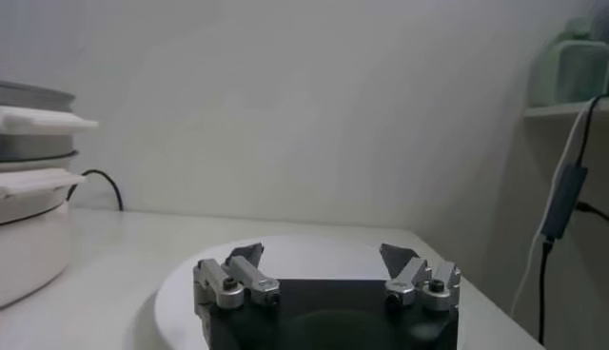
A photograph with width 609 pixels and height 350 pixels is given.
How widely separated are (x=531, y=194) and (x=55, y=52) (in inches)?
41.64

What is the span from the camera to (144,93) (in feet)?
2.086

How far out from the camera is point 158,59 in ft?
2.047

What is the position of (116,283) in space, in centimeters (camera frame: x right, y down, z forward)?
(-22.9, 12.8, 36.9)

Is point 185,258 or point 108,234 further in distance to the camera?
point 108,234

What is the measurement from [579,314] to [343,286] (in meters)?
0.847

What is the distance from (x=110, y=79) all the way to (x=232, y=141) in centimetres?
27.6

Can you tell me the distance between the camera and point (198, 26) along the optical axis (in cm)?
61.4

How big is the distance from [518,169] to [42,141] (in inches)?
32.62

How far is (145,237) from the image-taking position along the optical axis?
0.526 meters

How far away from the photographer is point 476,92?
0.655 m

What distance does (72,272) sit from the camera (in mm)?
390

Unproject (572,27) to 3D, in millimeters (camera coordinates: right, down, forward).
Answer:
(524, -296, 614)

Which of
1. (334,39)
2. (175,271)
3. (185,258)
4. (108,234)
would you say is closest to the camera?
(175,271)

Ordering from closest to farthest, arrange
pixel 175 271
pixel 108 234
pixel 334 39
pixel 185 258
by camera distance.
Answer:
pixel 175 271 < pixel 185 258 < pixel 108 234 < pixel 334 39

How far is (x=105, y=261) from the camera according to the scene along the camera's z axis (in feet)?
1.397

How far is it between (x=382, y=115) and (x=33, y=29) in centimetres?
72.1

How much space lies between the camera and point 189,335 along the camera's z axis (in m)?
0.273

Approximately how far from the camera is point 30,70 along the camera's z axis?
2.069 feet

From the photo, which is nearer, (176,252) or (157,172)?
(176,252)

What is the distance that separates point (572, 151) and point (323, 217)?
479 mm

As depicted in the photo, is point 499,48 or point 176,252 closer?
point 176,252

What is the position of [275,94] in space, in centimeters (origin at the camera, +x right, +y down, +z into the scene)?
(-6.7, -16.8, 63.9)
